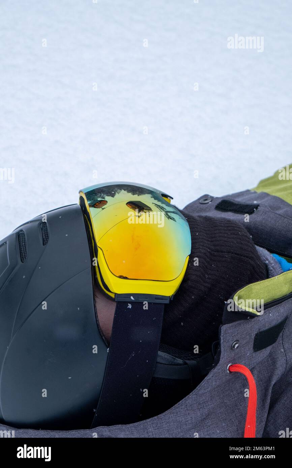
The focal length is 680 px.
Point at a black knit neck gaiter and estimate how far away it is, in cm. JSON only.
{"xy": [210, 281], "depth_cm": 63.5}
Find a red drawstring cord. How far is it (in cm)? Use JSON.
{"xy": [251, 399], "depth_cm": 62.8}
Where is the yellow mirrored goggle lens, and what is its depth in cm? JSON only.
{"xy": [137, 230], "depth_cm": 61.2}
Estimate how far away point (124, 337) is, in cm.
59.9
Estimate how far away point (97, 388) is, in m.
0.60
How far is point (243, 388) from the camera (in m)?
0.64
